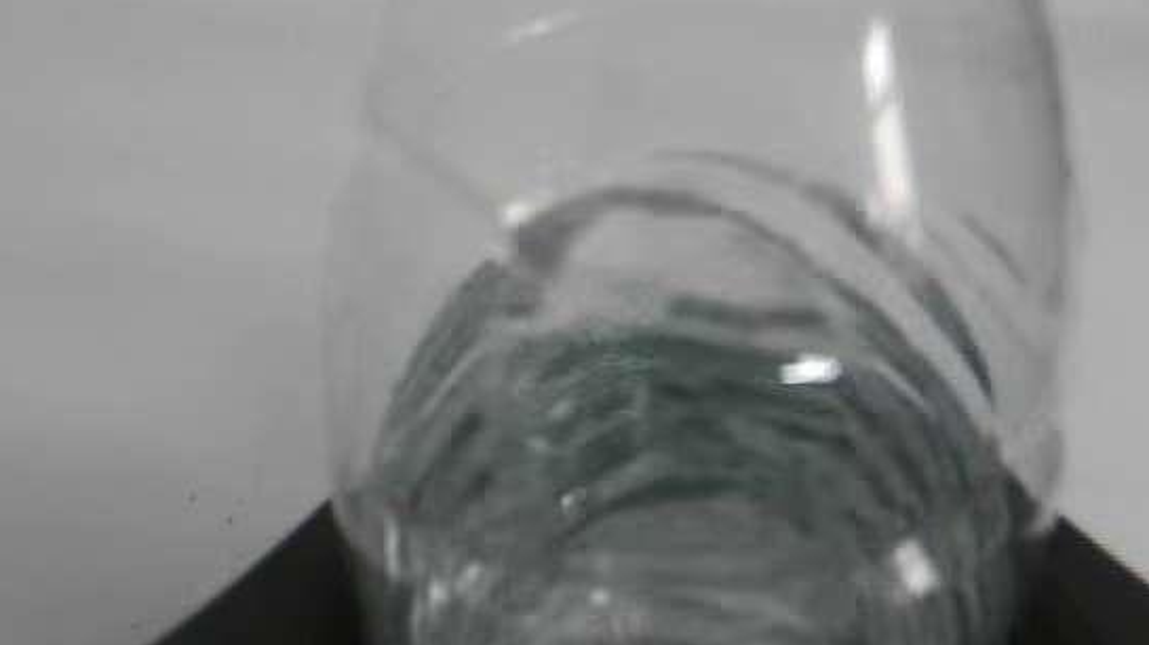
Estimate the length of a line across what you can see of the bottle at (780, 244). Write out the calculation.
Real size ≈ 20.3 cm
Edges: (334, 244), (1067, 244)
Apparent size = 1067 − 334 = 733 px
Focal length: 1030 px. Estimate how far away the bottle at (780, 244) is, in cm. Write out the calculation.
Distance from the camera = focal length × real size / apparent size = 1030 × 20.3 / 733 = 28.5 cm
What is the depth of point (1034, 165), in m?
0.33
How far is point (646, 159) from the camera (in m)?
0.32
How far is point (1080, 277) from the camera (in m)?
0.28
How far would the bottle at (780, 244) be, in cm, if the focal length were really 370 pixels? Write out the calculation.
Distance from the camera = focal length × real size / apparent size = 370 × 20.3 / 733 = 10.2 cm
